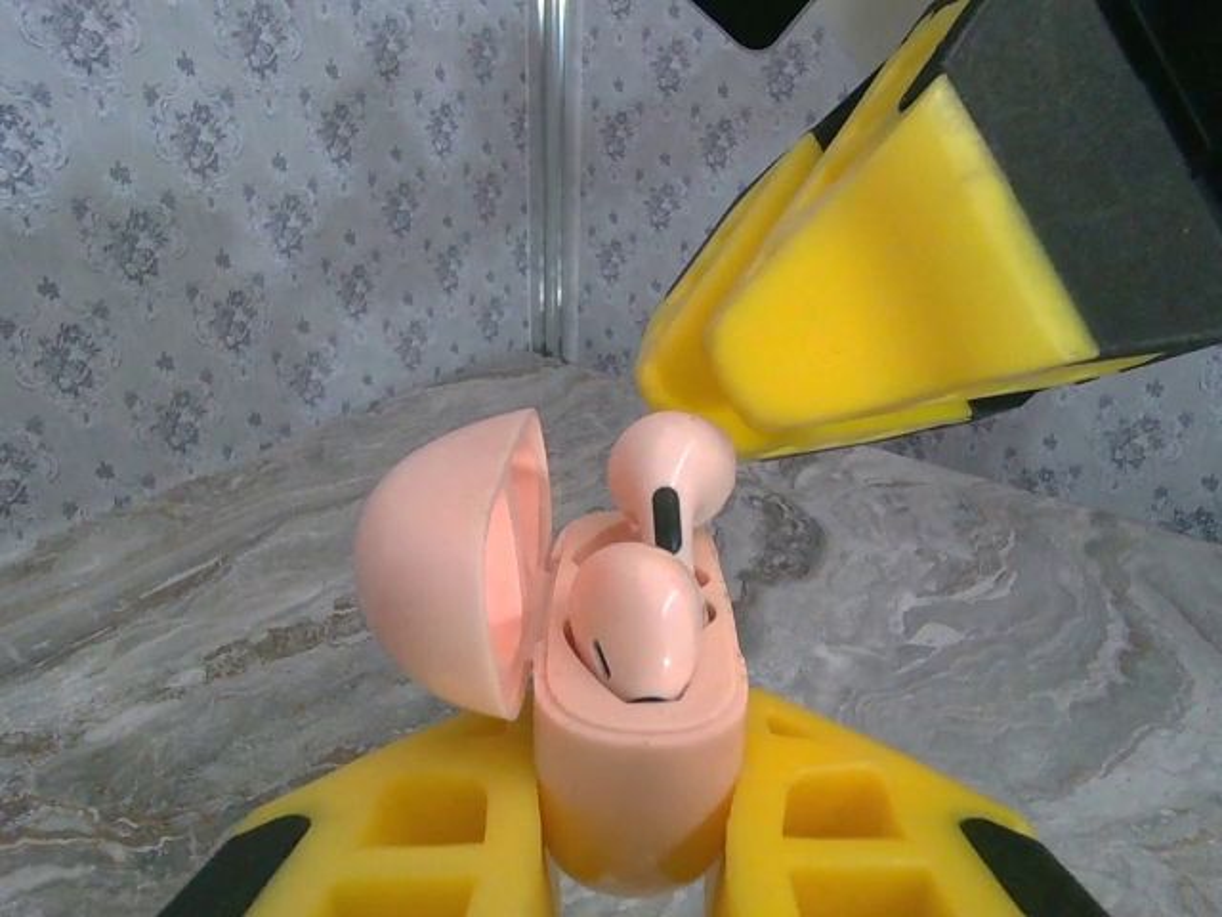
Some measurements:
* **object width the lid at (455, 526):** 1.8 cm
